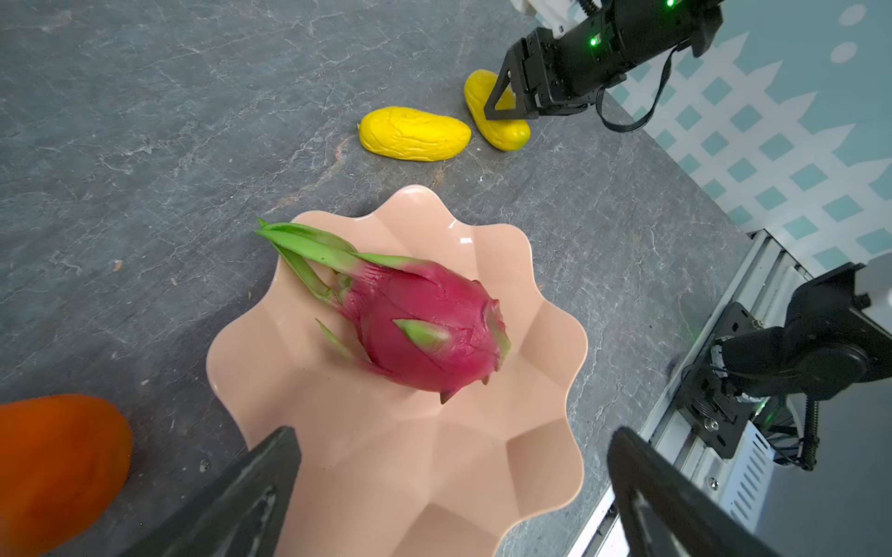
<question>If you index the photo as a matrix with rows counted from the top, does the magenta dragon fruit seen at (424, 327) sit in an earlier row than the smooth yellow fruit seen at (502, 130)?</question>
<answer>no</answer>
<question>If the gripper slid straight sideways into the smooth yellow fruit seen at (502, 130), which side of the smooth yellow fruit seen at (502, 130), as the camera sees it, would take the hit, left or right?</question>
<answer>left</answer>
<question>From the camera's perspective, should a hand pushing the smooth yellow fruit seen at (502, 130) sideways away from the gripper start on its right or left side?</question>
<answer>left</answer>
